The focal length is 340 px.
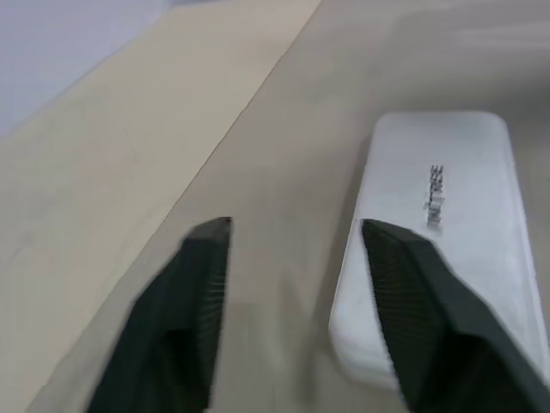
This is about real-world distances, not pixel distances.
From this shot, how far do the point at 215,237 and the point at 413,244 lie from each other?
0.150ft

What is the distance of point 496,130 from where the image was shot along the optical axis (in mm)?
210

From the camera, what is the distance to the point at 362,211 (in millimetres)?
187

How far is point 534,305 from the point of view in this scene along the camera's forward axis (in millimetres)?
139

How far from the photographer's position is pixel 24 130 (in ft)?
1.556

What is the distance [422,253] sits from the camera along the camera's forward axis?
0.242 feet

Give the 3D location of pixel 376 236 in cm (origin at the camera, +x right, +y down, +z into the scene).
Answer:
(2.7, 0.8, 9.1)

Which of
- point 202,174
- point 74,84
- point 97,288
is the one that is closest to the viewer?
point 97,288

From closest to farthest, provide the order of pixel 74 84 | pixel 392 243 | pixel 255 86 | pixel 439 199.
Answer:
1. pixel 392 243
2. pixel 439 199
3. pixel 255 86
4. pixel 74 84

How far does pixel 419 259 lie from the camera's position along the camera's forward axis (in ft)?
0.235

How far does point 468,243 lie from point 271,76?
1.003 feet

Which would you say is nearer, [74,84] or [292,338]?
[292,338]

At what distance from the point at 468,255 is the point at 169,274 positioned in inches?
5.50

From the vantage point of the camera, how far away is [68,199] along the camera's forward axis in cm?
31.8

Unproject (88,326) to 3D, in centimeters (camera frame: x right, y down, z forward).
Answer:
(-12.3, 7.9, 22.5)

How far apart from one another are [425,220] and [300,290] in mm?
78

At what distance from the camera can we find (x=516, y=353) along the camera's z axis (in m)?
0.061

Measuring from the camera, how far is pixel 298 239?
0.705ft

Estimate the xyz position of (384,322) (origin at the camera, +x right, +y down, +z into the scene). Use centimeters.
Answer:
(2.8, 2.8, 8.4)

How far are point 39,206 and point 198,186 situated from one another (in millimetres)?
167

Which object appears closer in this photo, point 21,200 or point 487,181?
point 487,181

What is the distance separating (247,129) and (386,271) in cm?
26.4

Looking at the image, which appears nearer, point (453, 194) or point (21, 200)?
point (453, 194)
